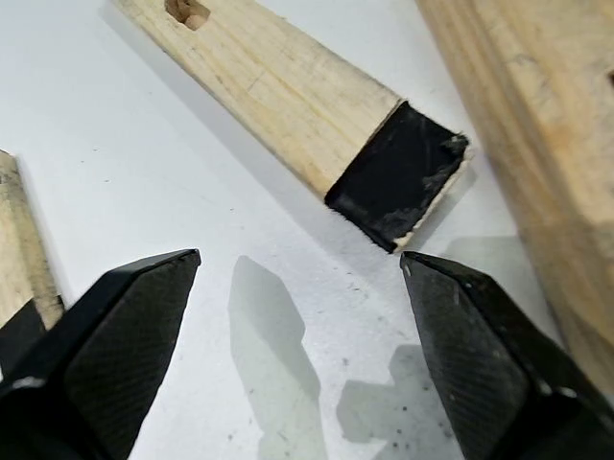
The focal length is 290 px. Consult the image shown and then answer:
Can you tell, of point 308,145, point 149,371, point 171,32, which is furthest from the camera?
point 171,32

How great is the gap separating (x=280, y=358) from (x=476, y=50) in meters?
0.123

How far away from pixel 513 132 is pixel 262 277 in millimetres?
96

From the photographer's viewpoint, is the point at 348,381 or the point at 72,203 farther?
the point at 72,203

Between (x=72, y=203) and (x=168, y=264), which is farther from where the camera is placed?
(x=72, y=203)

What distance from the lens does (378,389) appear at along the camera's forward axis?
93mm

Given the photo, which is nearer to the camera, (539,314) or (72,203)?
(539,314)

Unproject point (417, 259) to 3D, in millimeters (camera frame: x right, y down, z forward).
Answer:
(32, 4, 85)

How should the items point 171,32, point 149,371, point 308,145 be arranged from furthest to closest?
point 171,32 → point 308,145 → point 149,371

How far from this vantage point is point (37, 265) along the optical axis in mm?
132

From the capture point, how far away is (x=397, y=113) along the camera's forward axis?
89 mm

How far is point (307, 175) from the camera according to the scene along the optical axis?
0.091 metres

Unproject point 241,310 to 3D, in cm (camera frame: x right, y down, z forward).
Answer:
(-2.5, 2.5, 11.1)

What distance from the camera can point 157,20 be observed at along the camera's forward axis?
0.124 meters

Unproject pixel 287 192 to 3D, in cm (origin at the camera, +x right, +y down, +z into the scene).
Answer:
(-0.8, -2.2, 11.8)

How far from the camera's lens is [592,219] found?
71 millimetres

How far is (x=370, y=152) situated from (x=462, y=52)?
5.4 cm

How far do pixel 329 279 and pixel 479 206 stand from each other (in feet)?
0.185

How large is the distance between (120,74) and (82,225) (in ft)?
0.281

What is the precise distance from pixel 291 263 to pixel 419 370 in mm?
56

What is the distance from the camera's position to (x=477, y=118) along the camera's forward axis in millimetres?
101

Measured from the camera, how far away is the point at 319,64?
0.318 feet

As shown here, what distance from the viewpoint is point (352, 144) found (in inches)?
3.48
